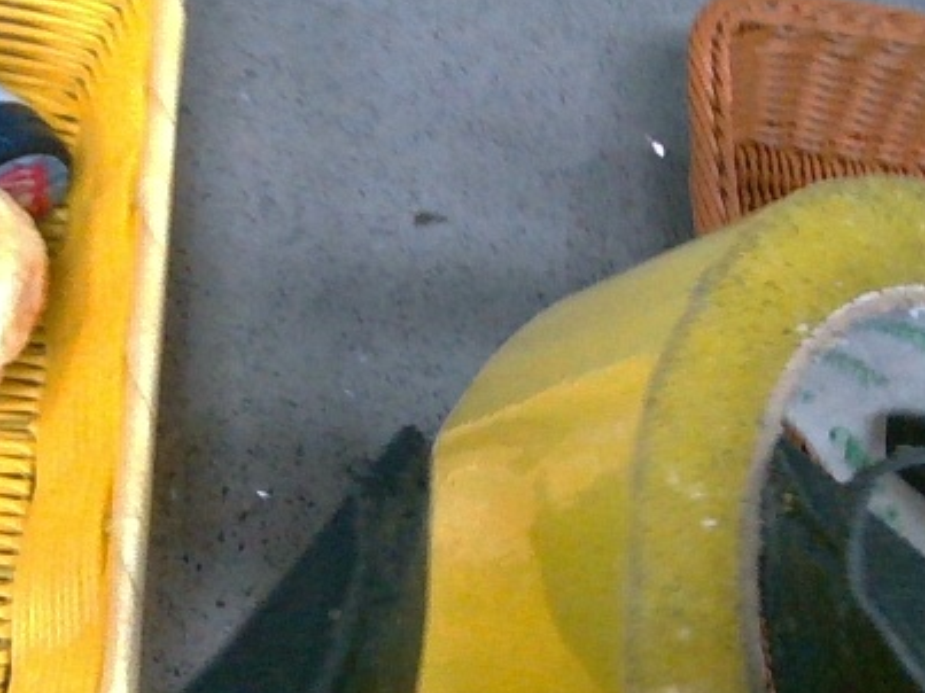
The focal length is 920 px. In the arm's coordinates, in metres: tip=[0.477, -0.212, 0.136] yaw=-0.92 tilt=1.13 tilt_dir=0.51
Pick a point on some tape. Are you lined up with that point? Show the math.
Tape: pixel (561, 508)
Going straight down, the gripper lands at: (581, 459)
Offset right in the image ≈ -0.002 m
Offset up in the image ≈ -0.006 m
Image right, in the arm's axes = (cos(yaw), sin(yaw)) = (cos(-0.92), sin(-0.92)) = (0.606, -0.796)
Image up, in the arm's axes = (-sin(yaw), cos(yaw)) = (0.796, 0.606)
Move = offset right · image right + offset up · image up = -0.002 · (0.606, -0.796) + (-0.006) · (0.796, 0.606) = (-0.006, -0.002) m
New position = tip + move = (0.477, -0.212) + (-0.006, -0.002) = (0.471, -0.214) m
Length of the move = √((-0.006)² + (-0.002)²) = 0.006 m
Lined up (within 0.02 m)? 0.006 < 0.02, so yes
